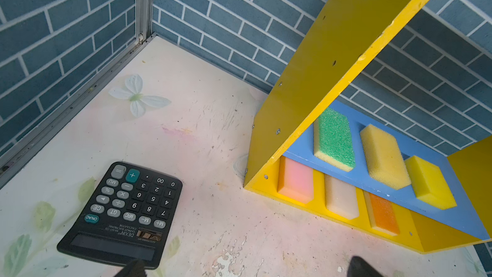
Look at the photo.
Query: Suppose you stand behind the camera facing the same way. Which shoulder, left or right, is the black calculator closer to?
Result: left
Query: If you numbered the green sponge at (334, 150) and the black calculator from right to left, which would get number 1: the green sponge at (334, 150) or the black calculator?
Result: the green sponge
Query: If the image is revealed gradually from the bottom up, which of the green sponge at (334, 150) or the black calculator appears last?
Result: the green sponge
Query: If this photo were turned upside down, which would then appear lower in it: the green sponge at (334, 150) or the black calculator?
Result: the green sponge
